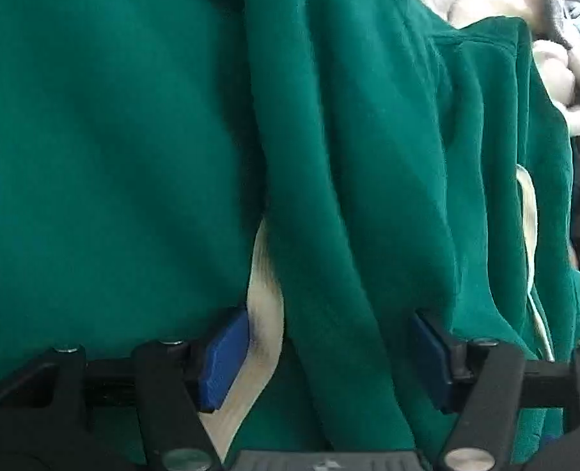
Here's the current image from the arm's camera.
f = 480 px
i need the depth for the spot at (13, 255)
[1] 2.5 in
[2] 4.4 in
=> 2
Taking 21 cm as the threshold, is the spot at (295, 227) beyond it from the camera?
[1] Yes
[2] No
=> 2
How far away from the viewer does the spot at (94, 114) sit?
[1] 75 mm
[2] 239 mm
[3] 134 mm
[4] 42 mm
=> 3
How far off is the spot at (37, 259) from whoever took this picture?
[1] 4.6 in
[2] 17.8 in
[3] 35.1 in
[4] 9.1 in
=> 1
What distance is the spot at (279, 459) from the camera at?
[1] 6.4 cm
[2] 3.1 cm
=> 1
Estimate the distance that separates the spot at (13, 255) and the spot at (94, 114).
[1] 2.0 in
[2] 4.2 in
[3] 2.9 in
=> 1
